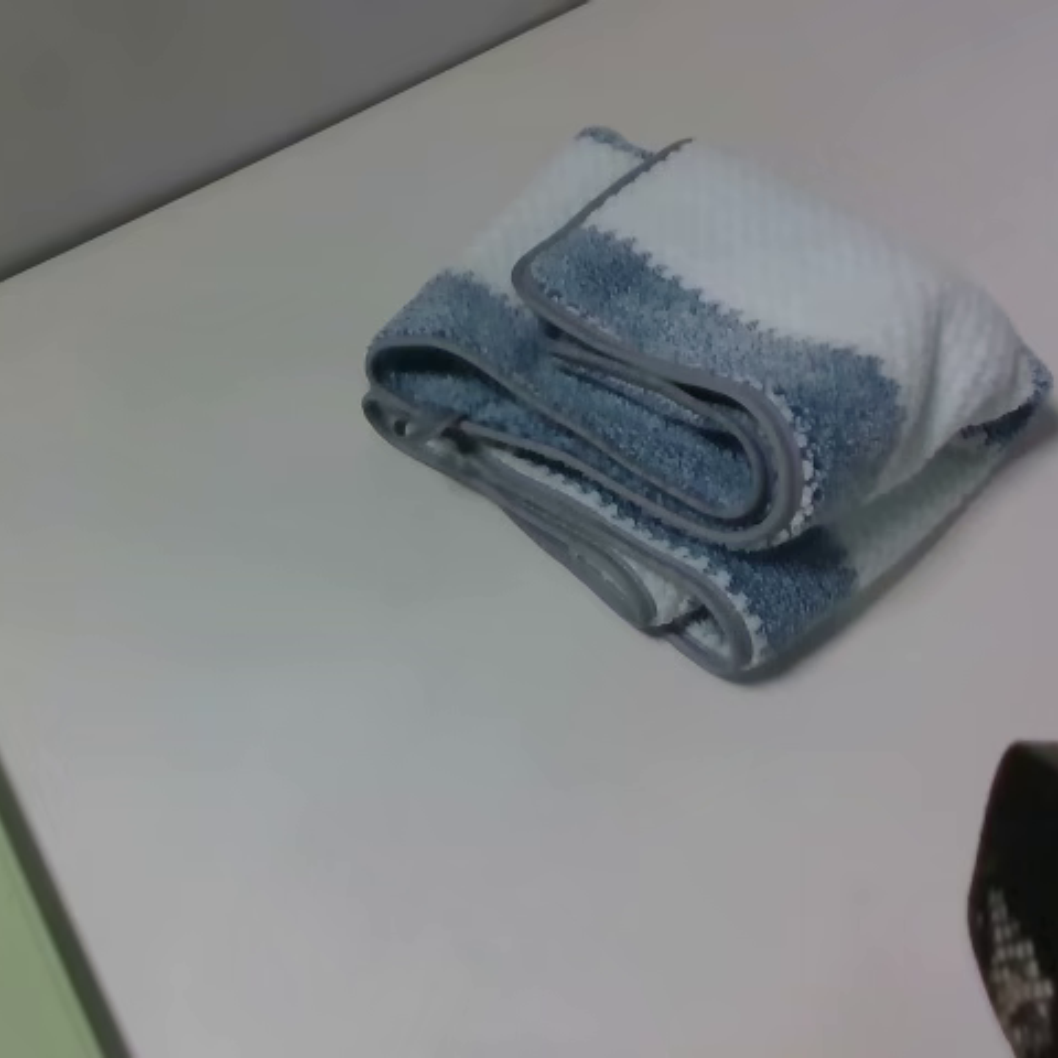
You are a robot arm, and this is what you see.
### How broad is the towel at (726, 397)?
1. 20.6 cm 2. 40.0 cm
1.

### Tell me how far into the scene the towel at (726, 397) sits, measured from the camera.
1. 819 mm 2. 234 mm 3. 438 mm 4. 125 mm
3.

